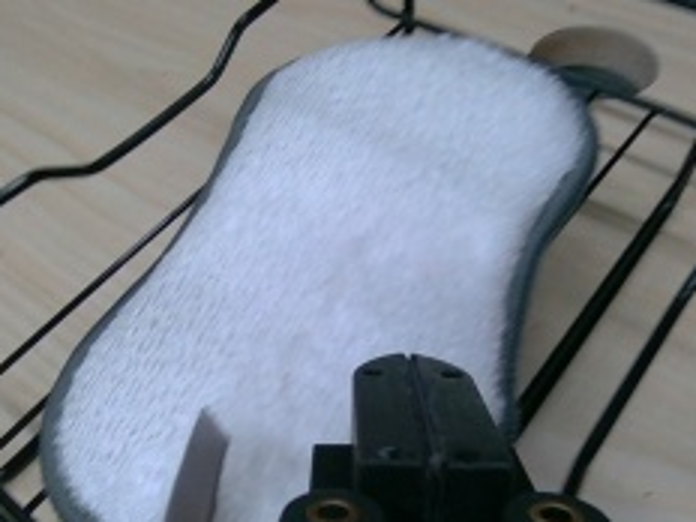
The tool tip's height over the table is 6 centimeters.
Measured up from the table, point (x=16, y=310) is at 0 centimeters.
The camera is 16 centimeters above the table.
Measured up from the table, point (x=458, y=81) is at 5 centimeters.
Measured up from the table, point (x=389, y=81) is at 5 centimeters.
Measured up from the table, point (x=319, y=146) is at 5 centimeters.
